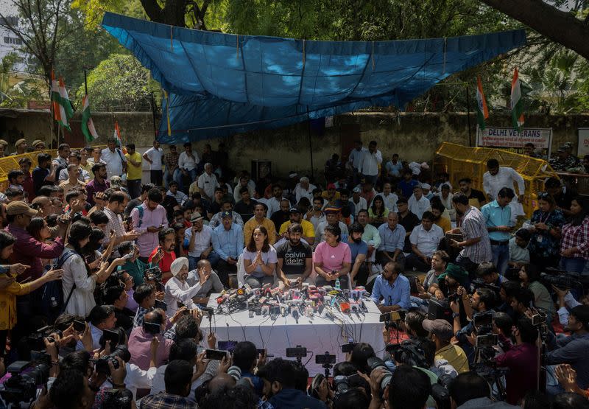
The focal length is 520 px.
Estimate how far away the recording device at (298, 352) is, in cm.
428.1
